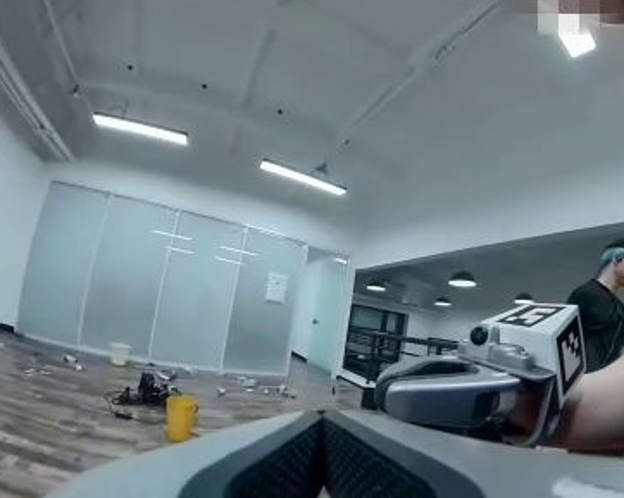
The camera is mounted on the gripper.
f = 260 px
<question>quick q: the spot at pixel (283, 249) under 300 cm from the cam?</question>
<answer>No</answer>
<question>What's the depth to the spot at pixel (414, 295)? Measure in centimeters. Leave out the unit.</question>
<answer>700.5</answer>
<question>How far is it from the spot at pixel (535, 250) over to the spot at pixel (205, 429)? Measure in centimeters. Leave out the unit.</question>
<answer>551.6</answer>
